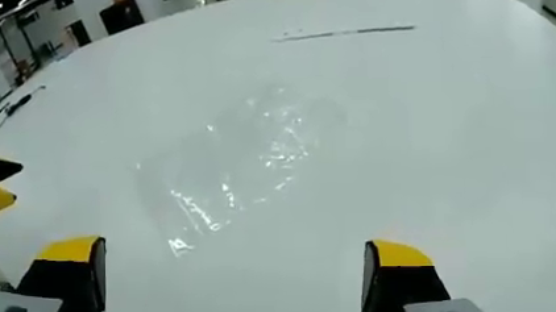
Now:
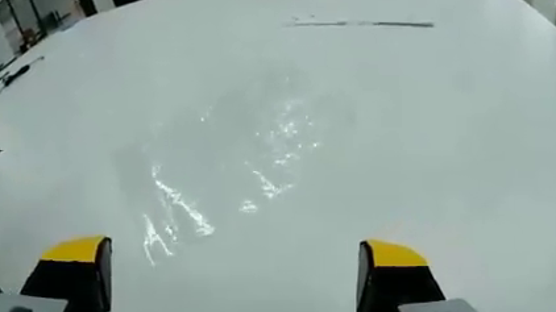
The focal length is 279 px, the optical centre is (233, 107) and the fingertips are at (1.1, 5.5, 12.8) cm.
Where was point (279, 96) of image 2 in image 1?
[275, 108]
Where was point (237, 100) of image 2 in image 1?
[235, 115]
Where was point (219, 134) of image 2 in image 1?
[222, 148]
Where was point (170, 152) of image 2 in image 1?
[177, 166]
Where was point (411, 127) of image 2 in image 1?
[400, 124]
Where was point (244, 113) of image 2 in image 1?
[243, 126]
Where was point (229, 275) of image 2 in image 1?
[238, 271]
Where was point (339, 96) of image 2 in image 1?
[331, 103]
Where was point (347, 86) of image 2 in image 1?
[337, 93]
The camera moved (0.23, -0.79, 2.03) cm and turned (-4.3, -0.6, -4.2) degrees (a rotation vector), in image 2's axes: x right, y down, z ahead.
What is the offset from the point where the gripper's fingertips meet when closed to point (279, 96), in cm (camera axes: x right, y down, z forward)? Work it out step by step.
In image 1: (275, 108)
Lens distortion: small
Corrected for the turn = (275, 108) rotated by (4.3, 0.6, 4.2) degrees = (279, 90)
Parallax in y = 90 − 96 = -6 px, too small to triangulate
Estimated depth ≈ 32.8 cm
Right of the camera = (x − centre x) × depth / focal length = (279 − 233) × 32.8 / 279 = 5.4 cm
Down from the camera = (y − centre y) × depth / focal length = (96 − 107) × 32.8 / 279 = -1.3 cm
Offset = (right, down, depth) − fingertips = (5.4, -1.3, 32.8) − (1.1, 5.5, 12.8) = (4.3, -6.8, 20.0) cm
Would closing now pinch that exact spot? no
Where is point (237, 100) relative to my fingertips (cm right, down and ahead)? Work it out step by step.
In image 1: (235, 115)
Lens distortion: small
Corrected for the turn = (235, 115) rotated by (4.3, 0.6, 4.2) degrees = (238, 94)
Parallax in y = 94 − 100 = -6 px, too small to triangulate
Estimated depth ≈ 34.1 cm
Right of the camera = (x − centre x) × depth / focal length = (237 − 233) × 34.1 / 279 = 0.5 cm
Down from the camera = (y − centre y) × depth / focal length = (100 − 107) × 34.1 / 279 = -0.9 cm
Offset = (right, down, depth) − fingertips = (0.5, -0.9, 34.1) − (1.1, 5.5, 12.8) = (-0.6, -6.4, 21.3) cm
Would closing now pinch that exact spot? no
